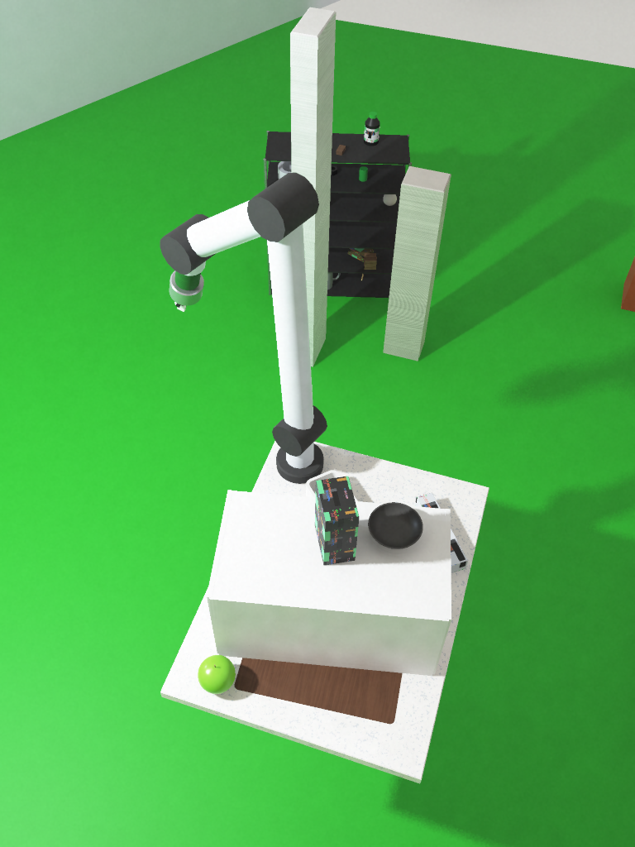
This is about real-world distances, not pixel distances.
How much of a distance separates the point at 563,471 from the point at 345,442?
82.3 cm

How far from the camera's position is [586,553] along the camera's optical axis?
285.0cm

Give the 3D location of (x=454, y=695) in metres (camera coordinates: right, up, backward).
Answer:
(0.420, -0.833, -2.523)

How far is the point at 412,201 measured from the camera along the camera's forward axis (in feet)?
9.372

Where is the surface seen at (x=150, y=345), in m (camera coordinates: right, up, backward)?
(-0.705, 0.329, -3.466)

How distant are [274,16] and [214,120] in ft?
3.859

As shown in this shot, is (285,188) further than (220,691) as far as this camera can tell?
No

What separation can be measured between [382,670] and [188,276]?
3.214 ft

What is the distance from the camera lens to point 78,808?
7.549ft

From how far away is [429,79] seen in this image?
193.83 inches

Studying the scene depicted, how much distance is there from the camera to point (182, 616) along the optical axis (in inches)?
105.39

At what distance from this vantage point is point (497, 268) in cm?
381.9

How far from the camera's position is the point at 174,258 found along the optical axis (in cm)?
179.3

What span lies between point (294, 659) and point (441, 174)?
1804 millimetres

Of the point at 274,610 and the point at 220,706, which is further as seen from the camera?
the point at 220,706

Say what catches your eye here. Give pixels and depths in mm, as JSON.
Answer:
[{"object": "bowl", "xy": [395, 525], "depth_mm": 1731}]

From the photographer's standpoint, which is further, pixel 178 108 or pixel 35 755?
pixel 178 108

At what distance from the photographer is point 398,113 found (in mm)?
4673
